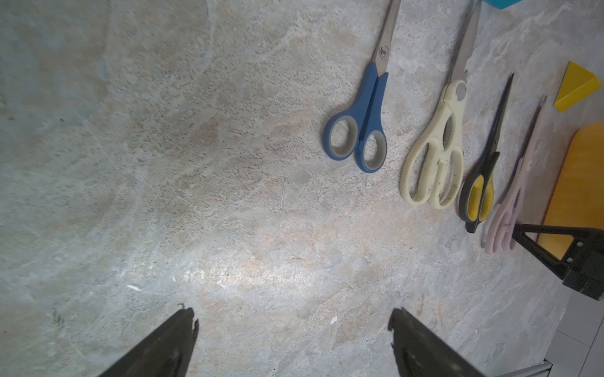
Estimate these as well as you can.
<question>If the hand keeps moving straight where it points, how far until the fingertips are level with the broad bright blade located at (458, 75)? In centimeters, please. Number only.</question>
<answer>17.4</answer>
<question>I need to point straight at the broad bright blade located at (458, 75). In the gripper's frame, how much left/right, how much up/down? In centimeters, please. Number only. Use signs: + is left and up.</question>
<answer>[-16.1, 9.5]</answer>
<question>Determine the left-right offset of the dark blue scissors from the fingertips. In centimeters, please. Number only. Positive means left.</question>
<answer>-5.5</answer>
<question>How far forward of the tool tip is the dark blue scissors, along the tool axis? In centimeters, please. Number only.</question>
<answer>11.9</answer>
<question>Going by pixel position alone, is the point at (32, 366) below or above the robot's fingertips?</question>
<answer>below</answer>
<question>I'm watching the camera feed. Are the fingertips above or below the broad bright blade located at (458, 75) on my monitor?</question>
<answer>below</answer>
